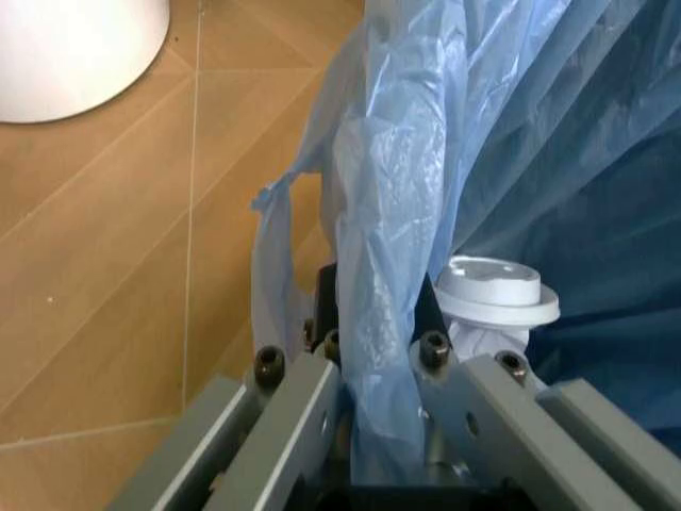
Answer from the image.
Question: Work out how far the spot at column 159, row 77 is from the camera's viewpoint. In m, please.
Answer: ~0.548 metres.

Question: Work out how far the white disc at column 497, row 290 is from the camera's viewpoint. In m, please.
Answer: ~0.211 metres.

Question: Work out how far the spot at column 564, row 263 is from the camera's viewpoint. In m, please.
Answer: ~0.224 metres.

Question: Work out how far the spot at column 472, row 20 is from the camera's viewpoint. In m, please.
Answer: ~0.109 metres.

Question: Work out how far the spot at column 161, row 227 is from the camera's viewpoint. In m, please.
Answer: ~0.459 metres.

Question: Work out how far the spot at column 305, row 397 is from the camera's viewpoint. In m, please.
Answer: ~0.073 metres.

